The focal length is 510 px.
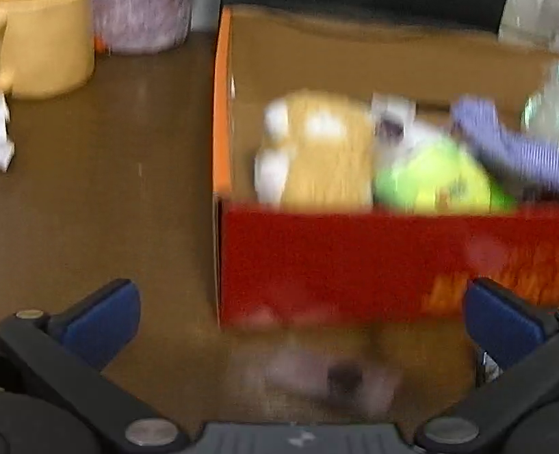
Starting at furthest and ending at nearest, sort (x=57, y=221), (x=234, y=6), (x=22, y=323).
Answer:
(x=234, y=6) → (x=57, y=221) → (x=22, y=323)

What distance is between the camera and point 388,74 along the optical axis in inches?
15.07

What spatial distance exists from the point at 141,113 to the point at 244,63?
8.6cm

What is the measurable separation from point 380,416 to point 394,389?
0.049ft

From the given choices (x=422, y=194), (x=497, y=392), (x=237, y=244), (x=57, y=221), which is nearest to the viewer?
(x=497, y=392)

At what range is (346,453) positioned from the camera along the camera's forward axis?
0.194 ft

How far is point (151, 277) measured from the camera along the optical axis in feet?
0.785

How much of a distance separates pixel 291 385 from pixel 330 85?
258mm

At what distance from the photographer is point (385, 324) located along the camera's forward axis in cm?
22.8

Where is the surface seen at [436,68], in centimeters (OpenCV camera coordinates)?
(12.6, -12.5, 38.2)

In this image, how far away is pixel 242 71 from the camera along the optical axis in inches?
14.63

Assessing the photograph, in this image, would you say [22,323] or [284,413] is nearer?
[22,323]

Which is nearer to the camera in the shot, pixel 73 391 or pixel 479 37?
pixel 73 391

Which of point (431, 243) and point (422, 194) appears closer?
point (431, 243)

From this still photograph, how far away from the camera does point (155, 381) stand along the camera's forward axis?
196 millimetres

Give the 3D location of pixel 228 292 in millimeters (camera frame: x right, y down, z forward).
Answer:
(-20, 26, 200)

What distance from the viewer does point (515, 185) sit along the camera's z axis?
0.719ft

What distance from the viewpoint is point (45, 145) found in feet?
1.036

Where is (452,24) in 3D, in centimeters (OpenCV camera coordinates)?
(15.7, -18.0, 41.6)

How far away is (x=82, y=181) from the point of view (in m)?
0.290

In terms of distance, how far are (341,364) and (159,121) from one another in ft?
0.748

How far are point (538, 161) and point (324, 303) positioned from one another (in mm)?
166

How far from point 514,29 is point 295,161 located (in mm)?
387
